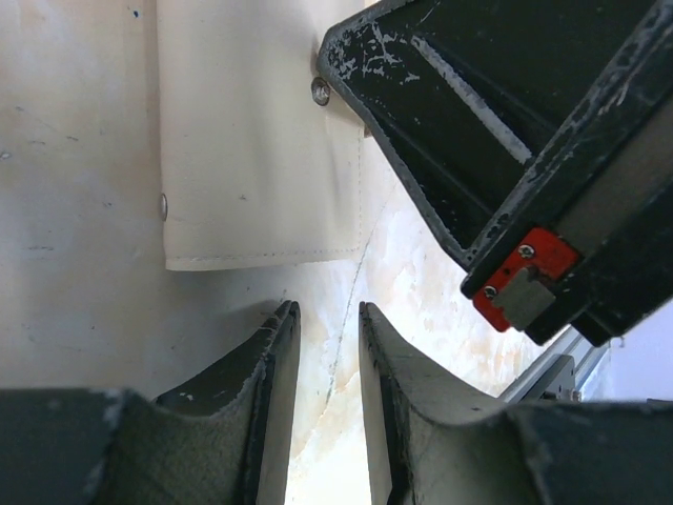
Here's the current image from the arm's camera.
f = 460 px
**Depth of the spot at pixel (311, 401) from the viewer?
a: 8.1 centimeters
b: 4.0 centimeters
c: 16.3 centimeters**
c

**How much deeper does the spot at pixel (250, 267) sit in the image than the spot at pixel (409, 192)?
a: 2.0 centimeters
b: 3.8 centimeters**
b

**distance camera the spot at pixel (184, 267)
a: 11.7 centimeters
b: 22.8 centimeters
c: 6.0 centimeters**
a

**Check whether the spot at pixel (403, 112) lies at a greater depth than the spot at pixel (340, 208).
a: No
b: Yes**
a

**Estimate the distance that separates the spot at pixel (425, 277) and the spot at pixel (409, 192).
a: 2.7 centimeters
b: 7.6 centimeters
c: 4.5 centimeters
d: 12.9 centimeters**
d

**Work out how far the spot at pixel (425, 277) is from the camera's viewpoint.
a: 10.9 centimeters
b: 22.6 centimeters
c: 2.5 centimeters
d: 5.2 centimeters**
b

